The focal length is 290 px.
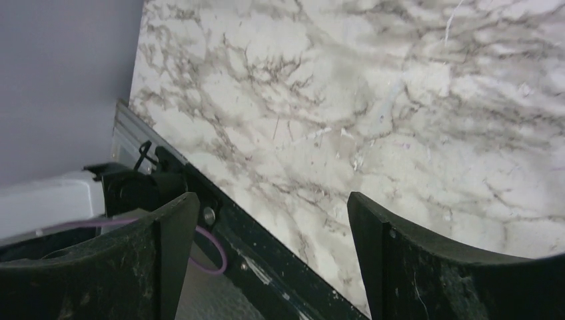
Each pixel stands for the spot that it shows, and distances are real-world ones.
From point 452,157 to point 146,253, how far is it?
0.858 ft

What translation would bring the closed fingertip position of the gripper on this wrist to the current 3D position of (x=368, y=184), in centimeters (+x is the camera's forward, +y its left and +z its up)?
(16.4, -9.7, -0.6)

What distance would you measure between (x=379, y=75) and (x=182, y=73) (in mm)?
346

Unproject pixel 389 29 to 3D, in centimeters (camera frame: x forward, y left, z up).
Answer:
(28.2, -10.3, 13.1)

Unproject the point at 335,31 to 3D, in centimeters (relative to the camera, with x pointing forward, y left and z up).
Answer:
(31.7, -5.6, 14.4)

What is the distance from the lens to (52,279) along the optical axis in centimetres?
5.5

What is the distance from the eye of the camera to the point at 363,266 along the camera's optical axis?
4.98 inches

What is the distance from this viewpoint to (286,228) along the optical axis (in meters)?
0.389

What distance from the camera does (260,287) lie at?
1.407 ft

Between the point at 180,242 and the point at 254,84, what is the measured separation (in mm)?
308

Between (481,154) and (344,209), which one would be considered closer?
(481,154)

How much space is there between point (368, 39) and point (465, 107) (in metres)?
0.115

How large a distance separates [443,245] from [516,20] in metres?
0.241

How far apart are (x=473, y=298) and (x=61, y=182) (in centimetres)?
43.5

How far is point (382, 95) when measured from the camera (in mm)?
294

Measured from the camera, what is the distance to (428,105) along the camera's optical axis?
26.9cm

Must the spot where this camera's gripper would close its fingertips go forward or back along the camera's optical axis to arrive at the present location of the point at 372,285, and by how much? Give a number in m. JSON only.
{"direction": "back", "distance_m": 0.035}

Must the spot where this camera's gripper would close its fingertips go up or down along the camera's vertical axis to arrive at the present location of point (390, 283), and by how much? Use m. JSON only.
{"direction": "down", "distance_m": 0.022}

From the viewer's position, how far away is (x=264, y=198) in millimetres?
409

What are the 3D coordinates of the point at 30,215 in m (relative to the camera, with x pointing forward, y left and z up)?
(0.330, 0.294, -0.061)

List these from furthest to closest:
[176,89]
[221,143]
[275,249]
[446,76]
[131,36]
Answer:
[131,36]
[176,89]
[221,143]
[275,249]
[446,76]

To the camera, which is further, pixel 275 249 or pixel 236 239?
pixel 236 239

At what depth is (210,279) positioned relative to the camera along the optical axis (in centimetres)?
50.7

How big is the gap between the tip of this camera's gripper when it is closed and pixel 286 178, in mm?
232

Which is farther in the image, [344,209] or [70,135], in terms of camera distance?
[70,135]

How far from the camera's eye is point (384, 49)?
28.7 centimetres

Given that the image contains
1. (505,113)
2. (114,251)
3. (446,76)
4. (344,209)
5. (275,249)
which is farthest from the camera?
(275,249)
